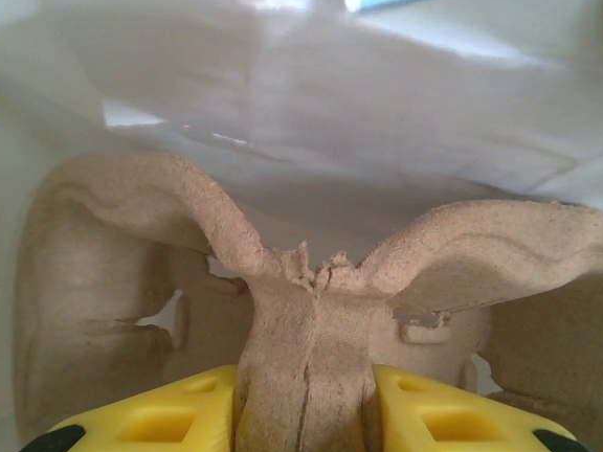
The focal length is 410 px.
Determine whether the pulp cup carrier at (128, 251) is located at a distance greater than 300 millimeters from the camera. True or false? False
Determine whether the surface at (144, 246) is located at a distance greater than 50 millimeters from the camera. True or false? True
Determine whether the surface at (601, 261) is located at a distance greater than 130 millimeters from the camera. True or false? False
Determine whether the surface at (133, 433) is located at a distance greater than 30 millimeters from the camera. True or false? True
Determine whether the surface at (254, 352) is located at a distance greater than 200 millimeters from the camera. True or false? False
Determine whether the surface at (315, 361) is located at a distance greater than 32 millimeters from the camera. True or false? True
